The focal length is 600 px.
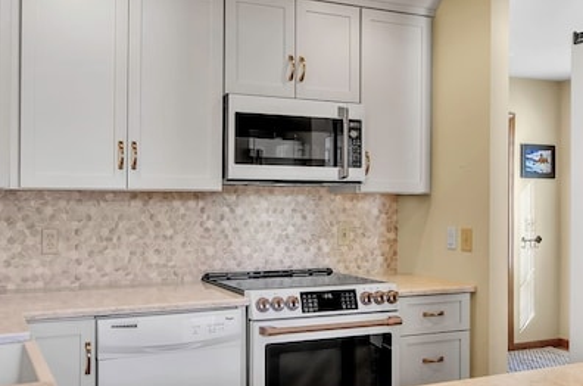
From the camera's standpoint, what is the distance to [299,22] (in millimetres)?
3046

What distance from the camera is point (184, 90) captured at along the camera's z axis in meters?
2.77

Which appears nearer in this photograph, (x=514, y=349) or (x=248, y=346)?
(x=248, y=346)

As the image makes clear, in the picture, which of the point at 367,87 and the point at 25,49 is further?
the point at 367,87

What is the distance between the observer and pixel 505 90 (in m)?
3.12

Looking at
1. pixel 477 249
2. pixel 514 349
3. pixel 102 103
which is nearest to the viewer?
pixel 102 103

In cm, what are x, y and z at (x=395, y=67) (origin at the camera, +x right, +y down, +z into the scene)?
(55, -68, 332)

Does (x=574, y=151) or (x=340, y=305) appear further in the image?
(x=340, y=305)

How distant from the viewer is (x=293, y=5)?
3.03 metres

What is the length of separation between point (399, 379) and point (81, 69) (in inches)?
81.2

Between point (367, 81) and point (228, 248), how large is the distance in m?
1.15

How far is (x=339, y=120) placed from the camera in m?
3.10

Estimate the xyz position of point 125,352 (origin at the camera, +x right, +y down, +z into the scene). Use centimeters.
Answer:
(-66, 63, 234)

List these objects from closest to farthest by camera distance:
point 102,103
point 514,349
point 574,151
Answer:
point 574,151, point 102,103, point 514,349

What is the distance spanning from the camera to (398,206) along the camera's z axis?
369 cm

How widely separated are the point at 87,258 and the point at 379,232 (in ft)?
5.59

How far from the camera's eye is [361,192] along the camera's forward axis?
3307mm

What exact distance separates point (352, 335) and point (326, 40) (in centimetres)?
147

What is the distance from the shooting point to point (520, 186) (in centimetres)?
569

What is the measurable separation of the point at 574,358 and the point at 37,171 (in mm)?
2150

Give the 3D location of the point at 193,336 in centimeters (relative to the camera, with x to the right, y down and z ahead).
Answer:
(-40, 59, 245)

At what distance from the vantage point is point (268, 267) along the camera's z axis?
129 inches

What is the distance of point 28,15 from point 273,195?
5.00ft
